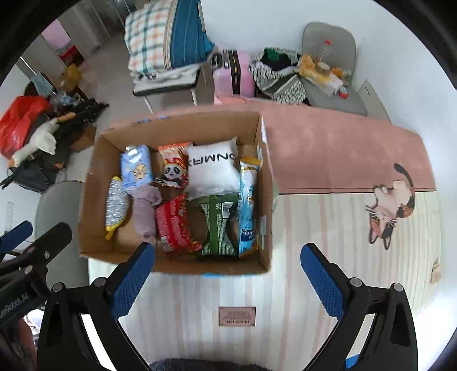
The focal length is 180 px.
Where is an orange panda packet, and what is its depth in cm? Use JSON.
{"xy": [175, 175], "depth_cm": 33.9}
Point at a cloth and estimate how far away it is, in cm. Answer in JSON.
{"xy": [283, 85], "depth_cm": 83.3}
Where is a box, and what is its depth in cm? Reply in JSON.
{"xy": [200, 128], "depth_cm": 31.8}
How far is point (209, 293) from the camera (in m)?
0.312
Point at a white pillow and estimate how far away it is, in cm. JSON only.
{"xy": [213, 174], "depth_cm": 30.4}
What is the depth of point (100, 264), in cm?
33.1
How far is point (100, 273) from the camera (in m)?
0.324
